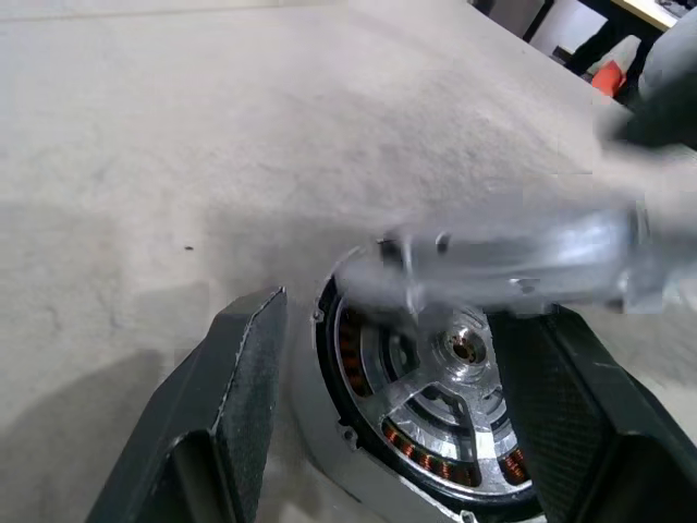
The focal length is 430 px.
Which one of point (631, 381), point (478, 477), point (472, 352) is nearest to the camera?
point (631, 381)

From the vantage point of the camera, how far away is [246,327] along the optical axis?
0.269 feet

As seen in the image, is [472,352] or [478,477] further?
[472,352]

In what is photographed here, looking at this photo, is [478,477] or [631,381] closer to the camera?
[631,381]

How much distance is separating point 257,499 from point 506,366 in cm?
5.4

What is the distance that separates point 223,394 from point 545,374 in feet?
0.17

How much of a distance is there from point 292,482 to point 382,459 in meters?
0.02

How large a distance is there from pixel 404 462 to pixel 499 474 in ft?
0.07

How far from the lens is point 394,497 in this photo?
0.269ft

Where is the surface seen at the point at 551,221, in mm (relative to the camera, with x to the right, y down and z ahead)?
(36, -7, 76)

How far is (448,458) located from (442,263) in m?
0.04

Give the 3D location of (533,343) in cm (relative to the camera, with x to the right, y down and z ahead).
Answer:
(3.2, 1.4, 7.5)

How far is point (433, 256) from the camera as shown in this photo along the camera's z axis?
0.09 m

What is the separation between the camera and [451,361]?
0.364 ft

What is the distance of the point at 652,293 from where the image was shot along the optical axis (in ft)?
0.24

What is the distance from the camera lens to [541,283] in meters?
0.07

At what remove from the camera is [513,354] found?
8.3 cm

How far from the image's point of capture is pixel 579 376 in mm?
64

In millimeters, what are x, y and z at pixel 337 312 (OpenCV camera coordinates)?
(-2, 10, 85)

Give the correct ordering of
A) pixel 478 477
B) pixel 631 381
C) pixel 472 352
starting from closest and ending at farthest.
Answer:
pixel 631 381 → pixel 478 477 → pixel 472 352

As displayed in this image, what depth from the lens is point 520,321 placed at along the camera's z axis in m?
0.08

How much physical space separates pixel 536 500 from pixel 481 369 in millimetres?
32
